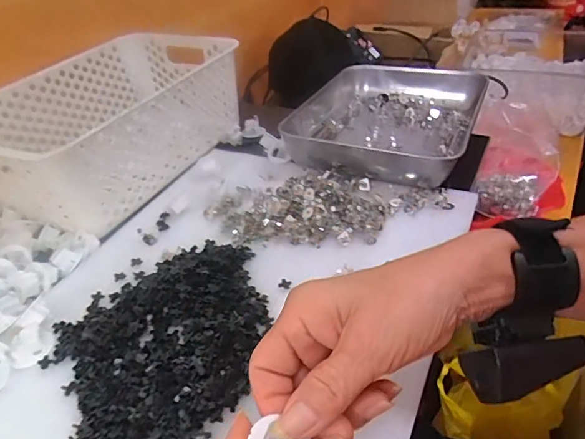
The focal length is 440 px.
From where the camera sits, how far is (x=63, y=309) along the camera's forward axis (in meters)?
0.36

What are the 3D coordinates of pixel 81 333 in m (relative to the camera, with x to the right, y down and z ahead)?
(-0.163, 0.088, 0.340)

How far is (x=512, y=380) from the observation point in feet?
0.77

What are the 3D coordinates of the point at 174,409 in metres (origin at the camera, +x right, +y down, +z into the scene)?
(-0.076, 0.123, 0.283)

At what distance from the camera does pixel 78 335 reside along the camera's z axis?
0.34 meters

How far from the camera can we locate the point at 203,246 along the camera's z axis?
1.335ft

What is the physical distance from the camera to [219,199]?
0.45 metres

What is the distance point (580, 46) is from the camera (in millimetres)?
1156

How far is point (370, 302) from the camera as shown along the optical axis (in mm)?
210

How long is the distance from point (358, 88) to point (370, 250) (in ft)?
1.09

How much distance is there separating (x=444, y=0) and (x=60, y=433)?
1.32m

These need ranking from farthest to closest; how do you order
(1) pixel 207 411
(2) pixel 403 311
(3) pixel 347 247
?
(3) pixel 347 247
(1) pixel 207 411
(2) pixel 403 311

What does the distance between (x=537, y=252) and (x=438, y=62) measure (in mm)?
733

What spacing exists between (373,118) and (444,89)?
101 mm

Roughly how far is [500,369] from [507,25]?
74.01 inches

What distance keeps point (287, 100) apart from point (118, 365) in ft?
2.09

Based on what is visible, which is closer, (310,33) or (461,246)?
(461,246)

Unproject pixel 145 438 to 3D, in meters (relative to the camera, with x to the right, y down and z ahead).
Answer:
(-0.091, 0.135, 0.271)

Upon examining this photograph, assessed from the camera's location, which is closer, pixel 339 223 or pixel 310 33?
pixel 339 223

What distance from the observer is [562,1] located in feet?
7.06

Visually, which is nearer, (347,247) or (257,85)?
(347,247)

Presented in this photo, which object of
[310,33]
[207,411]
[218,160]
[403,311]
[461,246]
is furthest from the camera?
[310,33]

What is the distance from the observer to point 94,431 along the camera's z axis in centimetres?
27.6
